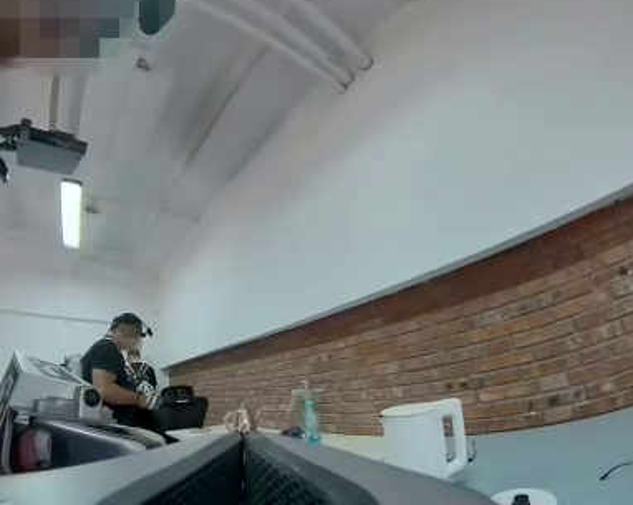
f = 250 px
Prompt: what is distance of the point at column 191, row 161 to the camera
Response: 7.3 ft.

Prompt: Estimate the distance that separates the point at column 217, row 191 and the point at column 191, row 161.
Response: 1.6 ft.

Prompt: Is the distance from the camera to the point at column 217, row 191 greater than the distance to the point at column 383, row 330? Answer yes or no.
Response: Yes.

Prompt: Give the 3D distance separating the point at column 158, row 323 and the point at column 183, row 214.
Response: 6.2 ft.

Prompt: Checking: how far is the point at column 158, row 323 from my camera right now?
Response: 10.9 ft.

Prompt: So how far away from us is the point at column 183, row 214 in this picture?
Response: 9.3 ft.

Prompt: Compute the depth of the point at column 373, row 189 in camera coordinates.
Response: 4.3 ft.

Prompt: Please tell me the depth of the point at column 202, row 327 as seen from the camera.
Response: 7.3 ft.

